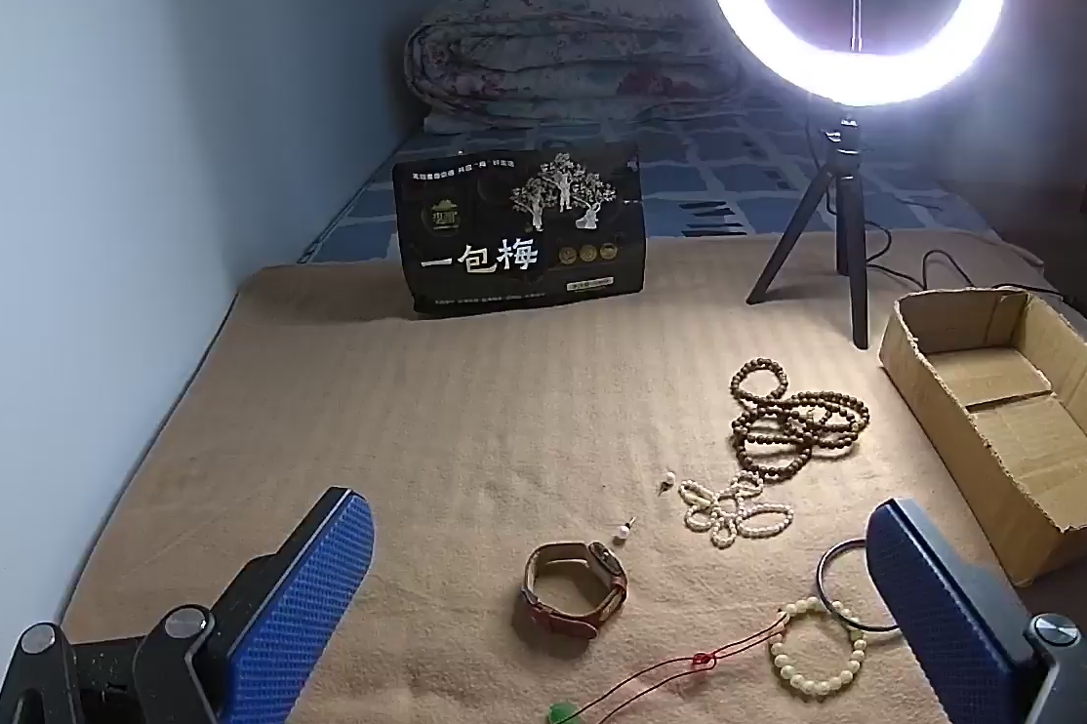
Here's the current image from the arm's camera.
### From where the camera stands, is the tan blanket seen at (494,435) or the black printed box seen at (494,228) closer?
tan blanket

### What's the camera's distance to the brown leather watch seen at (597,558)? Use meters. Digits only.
0.330

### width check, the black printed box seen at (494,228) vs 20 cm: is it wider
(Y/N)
N.

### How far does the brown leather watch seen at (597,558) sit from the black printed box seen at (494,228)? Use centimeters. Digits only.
33.4

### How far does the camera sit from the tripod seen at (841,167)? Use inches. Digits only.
19.5

